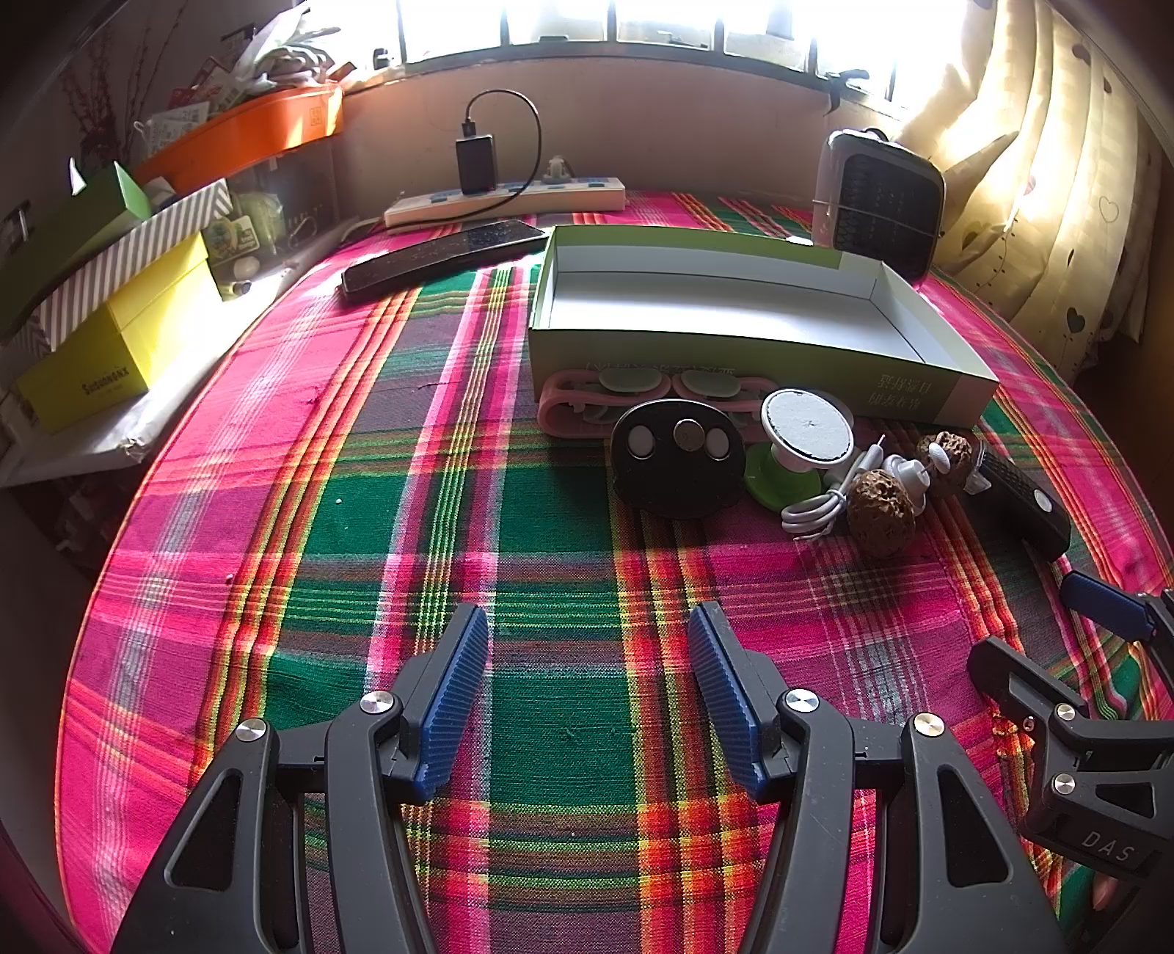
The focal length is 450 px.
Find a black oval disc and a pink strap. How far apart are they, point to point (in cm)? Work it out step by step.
Black oval disc: pixel (679, 463), depth ~ 14.1 cm
Pink strap: pixel (564, 402), depth ~ 16.5 cm
Gap in the image plane ~ 4.5 cm
Depth gap = 16.5 - 14.1 = 2.4 cm
Total distance = sqrt(gap in the image plane**2 + depth gap**2) = sqrt(4.5**2 + 2.4**2) = 5.1 cm
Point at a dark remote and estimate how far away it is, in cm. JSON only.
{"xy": [441, 255], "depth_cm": 28.9}
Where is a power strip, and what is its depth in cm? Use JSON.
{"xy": [506, 202], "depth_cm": 37.9}
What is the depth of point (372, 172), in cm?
45.9
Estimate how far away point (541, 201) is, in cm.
38.7
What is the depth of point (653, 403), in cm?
14.8
